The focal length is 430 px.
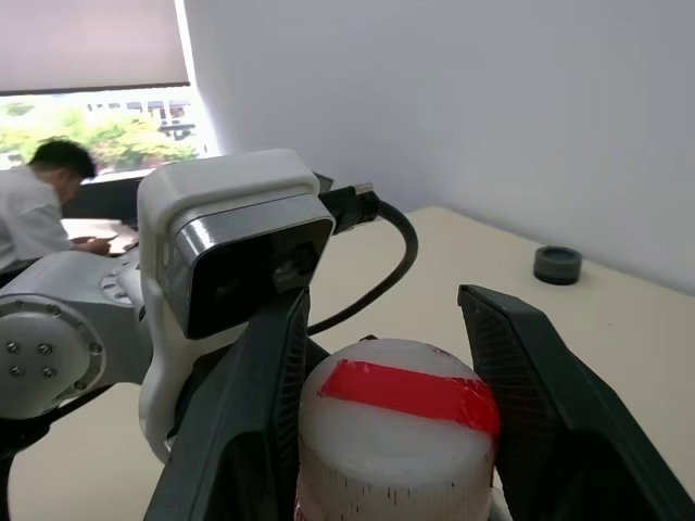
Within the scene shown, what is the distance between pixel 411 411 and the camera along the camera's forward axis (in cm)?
7.4

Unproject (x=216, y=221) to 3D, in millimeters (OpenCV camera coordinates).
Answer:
(-30, -9, 103)

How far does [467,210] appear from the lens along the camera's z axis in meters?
0.816

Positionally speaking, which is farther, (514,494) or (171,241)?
(171,241)

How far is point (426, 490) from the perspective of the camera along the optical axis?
2.68 inches

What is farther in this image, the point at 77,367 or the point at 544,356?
the point at 77,367

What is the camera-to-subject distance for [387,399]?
75 millimetres

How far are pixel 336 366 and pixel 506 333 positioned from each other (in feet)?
0.107

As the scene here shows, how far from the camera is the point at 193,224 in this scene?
0.333ft

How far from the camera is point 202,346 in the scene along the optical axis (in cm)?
14.2

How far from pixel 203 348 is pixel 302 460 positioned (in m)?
0.077

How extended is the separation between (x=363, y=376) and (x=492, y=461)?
2.6 cm

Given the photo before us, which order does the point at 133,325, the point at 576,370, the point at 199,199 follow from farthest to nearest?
1. the point at 133,325
2. the point at 199,199
3. the point at 576,370

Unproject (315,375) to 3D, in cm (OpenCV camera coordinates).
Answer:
(-0.5, 2.3, 8.5)

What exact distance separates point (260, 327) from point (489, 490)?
50 mm

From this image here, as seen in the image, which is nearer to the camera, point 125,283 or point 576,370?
point 576,370

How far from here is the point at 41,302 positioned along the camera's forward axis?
0.575ft

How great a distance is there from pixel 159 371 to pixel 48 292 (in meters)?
0.074

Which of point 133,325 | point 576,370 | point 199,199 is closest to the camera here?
point 576,370

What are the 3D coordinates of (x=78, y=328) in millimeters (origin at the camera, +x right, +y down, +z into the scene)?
(-111, 29, 180)

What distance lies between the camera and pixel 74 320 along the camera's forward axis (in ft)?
0.586

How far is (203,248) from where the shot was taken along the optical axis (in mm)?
98

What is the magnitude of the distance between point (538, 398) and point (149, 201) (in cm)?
9.4
